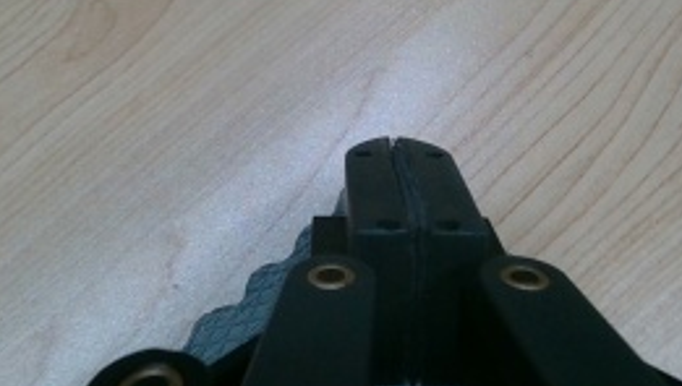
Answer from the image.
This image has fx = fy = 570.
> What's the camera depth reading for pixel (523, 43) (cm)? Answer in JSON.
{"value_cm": 15.4}
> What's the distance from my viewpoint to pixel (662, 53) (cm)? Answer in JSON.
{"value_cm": 15.3}
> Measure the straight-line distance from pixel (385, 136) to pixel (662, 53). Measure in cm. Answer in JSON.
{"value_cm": 8.2}
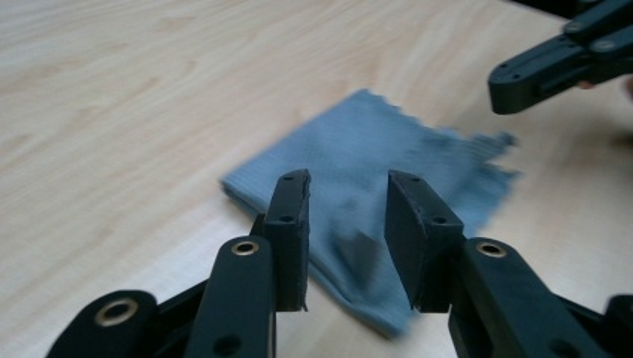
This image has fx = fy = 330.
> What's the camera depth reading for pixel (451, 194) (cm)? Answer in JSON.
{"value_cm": 18.2}
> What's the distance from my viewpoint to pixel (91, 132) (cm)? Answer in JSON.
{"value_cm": 19.8}
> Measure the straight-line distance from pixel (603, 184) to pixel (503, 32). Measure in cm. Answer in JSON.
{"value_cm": 20.1}
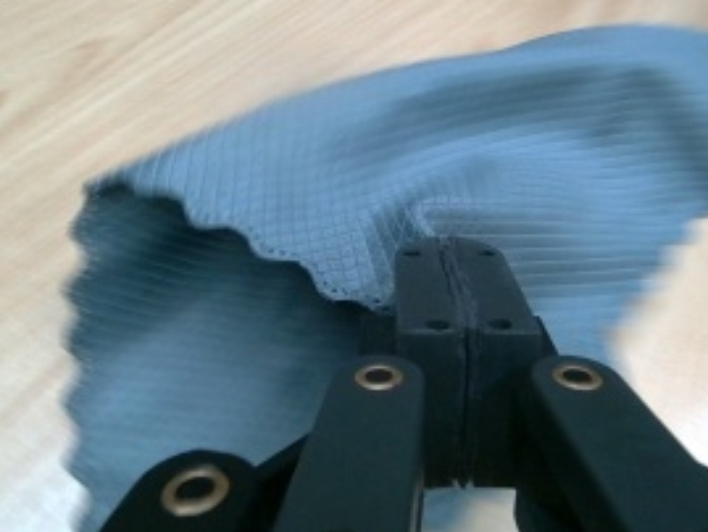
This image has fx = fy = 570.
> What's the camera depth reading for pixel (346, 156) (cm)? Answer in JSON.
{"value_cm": 14.2}
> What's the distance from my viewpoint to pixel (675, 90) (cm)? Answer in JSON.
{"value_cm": 16.1}
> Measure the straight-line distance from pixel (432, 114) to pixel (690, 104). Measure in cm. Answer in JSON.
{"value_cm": 7.8}
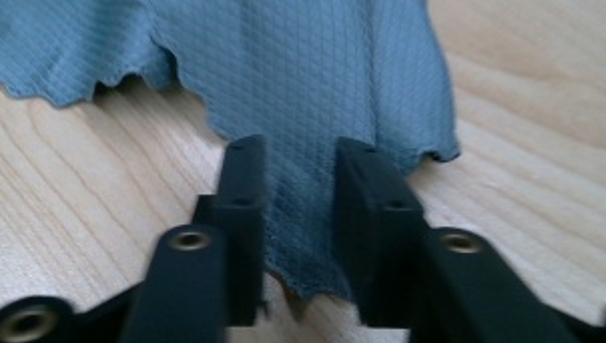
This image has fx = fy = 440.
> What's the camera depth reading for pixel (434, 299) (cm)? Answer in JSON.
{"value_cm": 6.6}
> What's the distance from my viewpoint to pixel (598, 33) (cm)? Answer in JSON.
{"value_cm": 16.0}
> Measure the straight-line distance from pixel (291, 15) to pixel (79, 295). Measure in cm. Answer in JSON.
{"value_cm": 8.6}
